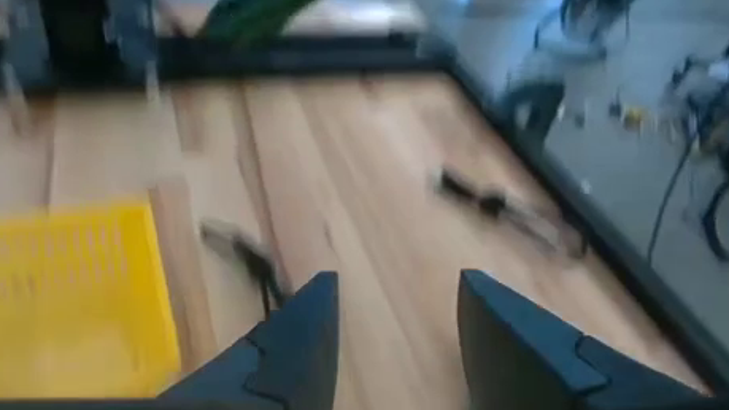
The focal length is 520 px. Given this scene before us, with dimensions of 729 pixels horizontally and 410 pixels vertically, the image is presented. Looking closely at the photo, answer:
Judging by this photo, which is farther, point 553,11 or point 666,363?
point 553,11

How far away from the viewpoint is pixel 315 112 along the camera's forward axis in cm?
48.6

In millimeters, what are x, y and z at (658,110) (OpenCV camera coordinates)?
(1408, -453, 2483)

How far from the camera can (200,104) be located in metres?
0.465

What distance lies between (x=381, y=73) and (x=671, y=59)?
3037 mm

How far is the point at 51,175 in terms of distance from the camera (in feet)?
1.211

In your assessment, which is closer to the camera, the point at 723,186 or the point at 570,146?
the point at 723,186

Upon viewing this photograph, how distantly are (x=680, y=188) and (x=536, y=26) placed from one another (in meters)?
1.378

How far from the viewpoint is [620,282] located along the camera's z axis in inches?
15.43

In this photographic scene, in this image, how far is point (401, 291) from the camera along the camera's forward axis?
35.1cm

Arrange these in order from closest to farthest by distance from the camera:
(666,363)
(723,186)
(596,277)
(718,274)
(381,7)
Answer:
(666,363), (596,277), (381,7), (718,274), (723,186)

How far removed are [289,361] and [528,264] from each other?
0.351 meters

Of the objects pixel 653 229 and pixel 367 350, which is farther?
pixel 653 229

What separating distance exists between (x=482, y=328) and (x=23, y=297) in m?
0.293

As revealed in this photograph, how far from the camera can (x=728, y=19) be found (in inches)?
141.10

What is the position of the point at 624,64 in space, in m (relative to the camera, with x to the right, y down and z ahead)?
(1.421, -0.767, 2.825)

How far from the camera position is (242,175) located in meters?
0.406

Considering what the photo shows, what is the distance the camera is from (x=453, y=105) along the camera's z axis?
540mm

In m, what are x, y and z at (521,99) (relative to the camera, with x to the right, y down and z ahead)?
(0.156, -0.105, 0.515)

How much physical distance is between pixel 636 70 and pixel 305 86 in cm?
278.9

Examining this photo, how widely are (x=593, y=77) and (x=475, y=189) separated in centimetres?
254.7

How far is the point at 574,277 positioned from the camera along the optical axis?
15.30 inches

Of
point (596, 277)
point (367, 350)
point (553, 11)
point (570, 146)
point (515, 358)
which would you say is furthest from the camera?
point (553, 11)
